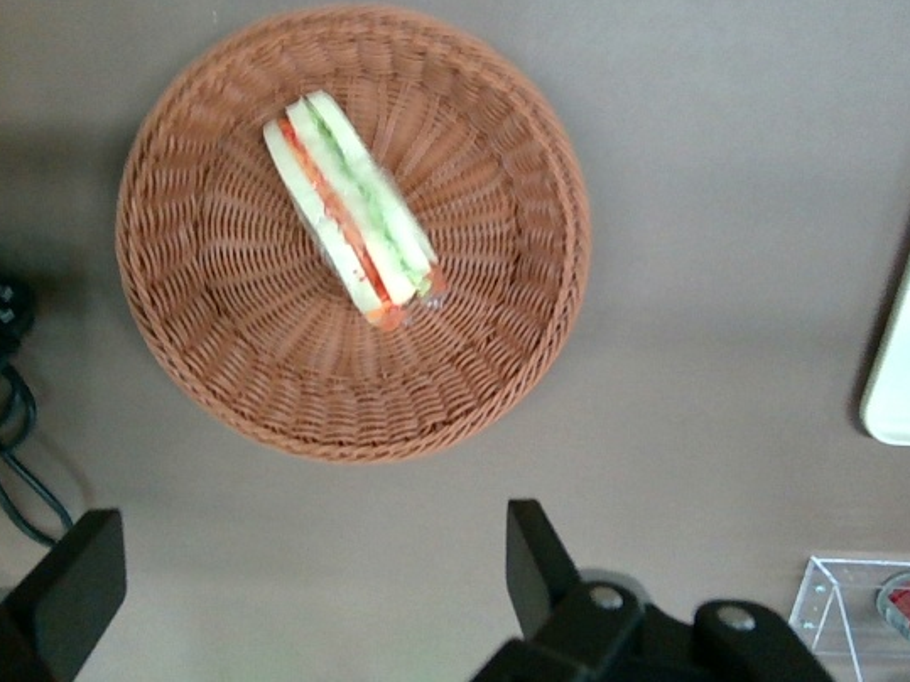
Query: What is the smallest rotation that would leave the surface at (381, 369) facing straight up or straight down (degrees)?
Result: 1
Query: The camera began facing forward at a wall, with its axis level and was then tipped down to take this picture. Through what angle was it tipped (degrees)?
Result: 66
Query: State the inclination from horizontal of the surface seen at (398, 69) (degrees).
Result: 59
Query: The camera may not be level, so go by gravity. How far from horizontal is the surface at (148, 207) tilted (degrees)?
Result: 64
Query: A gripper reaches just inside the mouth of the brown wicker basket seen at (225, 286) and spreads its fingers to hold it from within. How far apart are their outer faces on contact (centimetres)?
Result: 27.3
